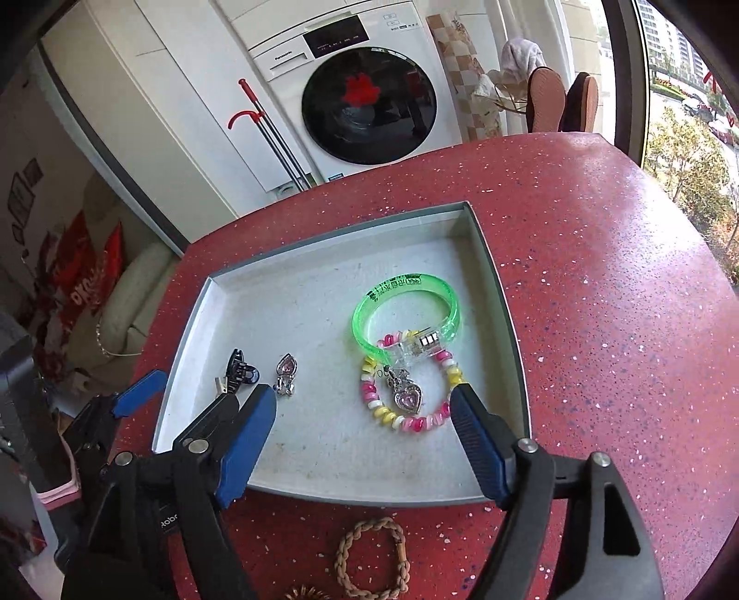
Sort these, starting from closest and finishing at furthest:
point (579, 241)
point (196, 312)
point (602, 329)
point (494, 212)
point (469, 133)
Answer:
point (602, 329) < point (579, 241) < point (494, 212) < point (196, 312) < point (469, 133)

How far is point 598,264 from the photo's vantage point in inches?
6.61

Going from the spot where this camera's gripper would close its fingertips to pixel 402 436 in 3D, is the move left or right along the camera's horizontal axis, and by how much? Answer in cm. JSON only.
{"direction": "right", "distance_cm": 2.4}

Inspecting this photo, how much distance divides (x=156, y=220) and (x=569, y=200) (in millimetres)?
1209

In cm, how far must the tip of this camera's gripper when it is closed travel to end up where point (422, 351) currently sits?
5.6

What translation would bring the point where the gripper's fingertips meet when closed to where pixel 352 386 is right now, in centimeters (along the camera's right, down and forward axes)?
(-0.8, 1.3, 6.3)

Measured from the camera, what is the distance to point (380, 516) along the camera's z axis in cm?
14.0

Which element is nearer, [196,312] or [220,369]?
[220,369]

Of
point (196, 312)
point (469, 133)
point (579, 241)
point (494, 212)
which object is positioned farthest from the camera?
point (469, 133)

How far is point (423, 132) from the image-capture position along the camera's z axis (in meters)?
0.91

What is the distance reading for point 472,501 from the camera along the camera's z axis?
106mm

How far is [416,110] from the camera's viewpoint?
828 mm

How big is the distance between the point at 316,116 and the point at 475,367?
3.450ft

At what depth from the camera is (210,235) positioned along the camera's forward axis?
456 millimetres

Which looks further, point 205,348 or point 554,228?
point 205,348

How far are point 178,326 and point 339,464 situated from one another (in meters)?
0.31

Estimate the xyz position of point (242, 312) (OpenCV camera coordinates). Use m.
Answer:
(-0.128, -0.003, 0.286)

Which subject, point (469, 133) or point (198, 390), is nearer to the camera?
point (198, 390)

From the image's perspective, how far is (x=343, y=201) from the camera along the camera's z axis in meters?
0.34

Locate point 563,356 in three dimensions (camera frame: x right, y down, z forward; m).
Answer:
(0.131, 0.027, 0.150)

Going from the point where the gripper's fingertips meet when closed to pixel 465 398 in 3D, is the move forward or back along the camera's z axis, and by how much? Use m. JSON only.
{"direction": "back", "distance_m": 0.034}

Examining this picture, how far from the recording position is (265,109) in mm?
816

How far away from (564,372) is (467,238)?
13.5 cm

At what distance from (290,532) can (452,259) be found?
9.51 inches

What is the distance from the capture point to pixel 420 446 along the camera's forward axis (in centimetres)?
15.4

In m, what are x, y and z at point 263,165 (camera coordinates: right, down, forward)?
(-0.415, -0.629, 1.027)

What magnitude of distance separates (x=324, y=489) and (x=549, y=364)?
166mm
